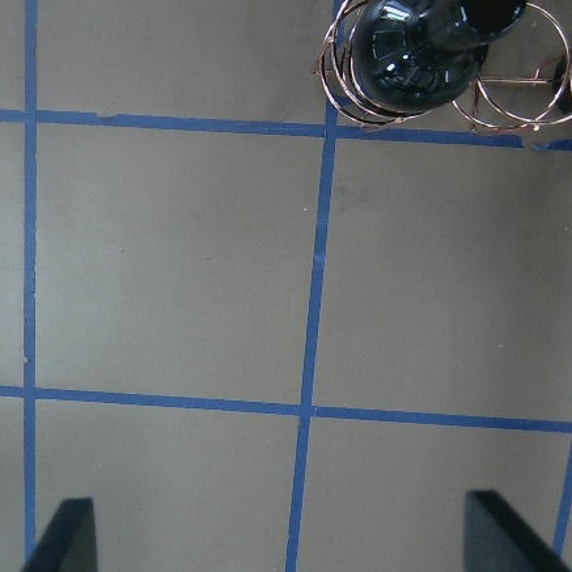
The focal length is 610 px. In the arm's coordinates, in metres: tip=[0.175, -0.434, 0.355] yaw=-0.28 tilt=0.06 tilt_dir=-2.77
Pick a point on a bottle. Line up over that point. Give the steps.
Bottle: pixel (420, 35)
Going straight down, the gripper lands at: (265, 298)
Offset right in the picture: about 0.073 m
Offset up in the picture: about 0.158 m
Picture right, in the arm's axes = (cos(yaw), sin(yaw)) = (cos(-0.28), sin(-0.28)) = (0.961, -0.276)
Picture up, in the arm's axes = (-sin(yaw), cos(yaw)) = (0.276, 0.961)
Move = offset right * picture right + offset up * picture up = 0.073 * (0.961, -0.276) + 0.158 * (0.276, 0.961) = (0.114, 0.132) m
Goal = tip + move = (0.175, -0.434) + (0.114, 0.132) = (0.289, -0.302) m
Length of the move = sqrt(0.114^2 + 0.132^2) = 0.174 m
Already lined up (within 0.02 m)? 0.174 >= 0.02, so no
